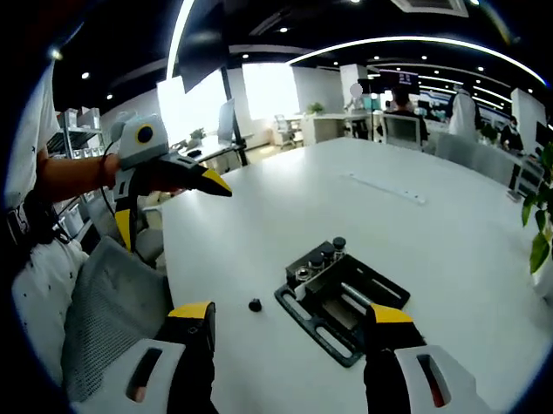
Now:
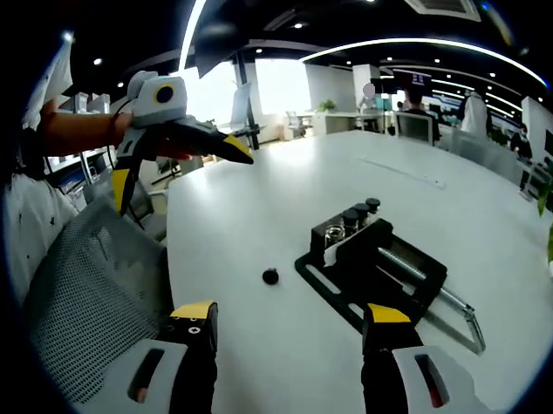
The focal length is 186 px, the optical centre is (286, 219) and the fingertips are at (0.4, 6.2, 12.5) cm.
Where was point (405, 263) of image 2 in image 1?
[364, 296]
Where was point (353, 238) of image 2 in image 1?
[320, 275]
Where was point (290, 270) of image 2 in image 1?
[271, 299]
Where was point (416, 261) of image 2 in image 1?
[378, 291]
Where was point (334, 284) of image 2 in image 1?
[307, 311]
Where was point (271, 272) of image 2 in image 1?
[255, 303]
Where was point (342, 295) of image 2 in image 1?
[313, 321]
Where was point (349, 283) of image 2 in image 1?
[319, 310]
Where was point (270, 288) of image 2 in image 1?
[256, 315]
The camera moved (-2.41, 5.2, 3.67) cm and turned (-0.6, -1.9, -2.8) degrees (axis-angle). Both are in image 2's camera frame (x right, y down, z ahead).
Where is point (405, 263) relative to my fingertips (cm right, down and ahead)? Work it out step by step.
In image 1: (364, 296)
Lens distortion: too large to triangulate
Depth by eye ≈ 15.4 cm
Right of the camera ≈ 11.8 cm
Down from the camera ≈ 4.4 cm
Offset = (right, down, depth) − fingertips = (11.8, 4.4, 15.4) − (0.4, 6.2, 12.5) = (11.4, -1.8, 2.9) cm
Between the fingers? no
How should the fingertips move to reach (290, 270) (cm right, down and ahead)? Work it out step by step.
In image 1: (271, 299)
Lens distortion: too large to triangulate
Depth by eye ≈ 21.9 cm
Right of the camera ≈ 0.6 cm
Down from the camera ≈ 6.2 cm
Offset = (right, down, depth) − fingertips = (0.6, 6.2, 21.9) − (0.4, 6.2, 12.5) = (0.2, 0.0, 9.4) cm
Between the fingers? no
